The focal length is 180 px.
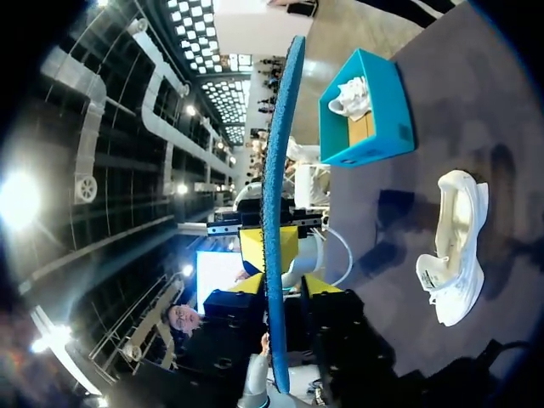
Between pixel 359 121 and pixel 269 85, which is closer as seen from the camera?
pixel 359 121

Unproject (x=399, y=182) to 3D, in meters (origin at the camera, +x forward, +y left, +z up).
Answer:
(0.427, -0.328, 0.076)

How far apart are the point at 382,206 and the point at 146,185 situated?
6.303 m

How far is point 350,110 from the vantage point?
0.532m

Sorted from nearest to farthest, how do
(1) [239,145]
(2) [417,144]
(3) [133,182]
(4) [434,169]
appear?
(4) [434,169] → (2) [417,144] → (3) [133,182] → (1) [239,145]

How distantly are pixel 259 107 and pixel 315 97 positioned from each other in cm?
412.8

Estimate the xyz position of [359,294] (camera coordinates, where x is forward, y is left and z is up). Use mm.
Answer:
(596, -296, -334)

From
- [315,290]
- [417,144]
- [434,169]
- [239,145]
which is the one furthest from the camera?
[239,145]

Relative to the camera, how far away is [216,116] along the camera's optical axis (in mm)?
7081

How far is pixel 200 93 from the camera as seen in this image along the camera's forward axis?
6.121 metres

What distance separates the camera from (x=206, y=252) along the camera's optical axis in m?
1.843

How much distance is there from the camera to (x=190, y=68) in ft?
15.915

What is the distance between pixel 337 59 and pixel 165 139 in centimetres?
590.3

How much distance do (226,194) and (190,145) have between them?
8.787 feet

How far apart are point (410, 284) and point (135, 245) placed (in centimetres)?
617.8

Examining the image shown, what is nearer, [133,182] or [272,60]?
[133,182]

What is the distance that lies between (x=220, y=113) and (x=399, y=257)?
857.6 cm

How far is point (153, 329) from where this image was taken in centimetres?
344.8

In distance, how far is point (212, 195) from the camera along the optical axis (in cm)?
754.5

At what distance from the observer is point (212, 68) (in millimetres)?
5237

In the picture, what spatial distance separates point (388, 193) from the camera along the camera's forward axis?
482 millimetres

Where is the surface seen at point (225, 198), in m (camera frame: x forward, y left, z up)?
(7.595, 2.571, 0.466)

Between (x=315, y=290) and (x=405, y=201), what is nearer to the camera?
(x=315, y=290)
